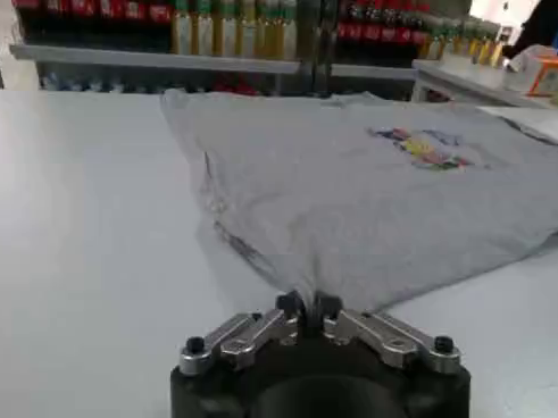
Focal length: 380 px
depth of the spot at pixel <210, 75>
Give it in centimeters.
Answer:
Roughly 129.9cm from the viewpoint.
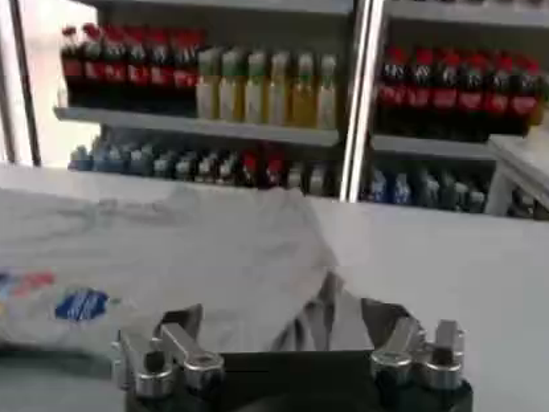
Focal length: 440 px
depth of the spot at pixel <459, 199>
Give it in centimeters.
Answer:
Roughly 128.0cm from the viewpoint.
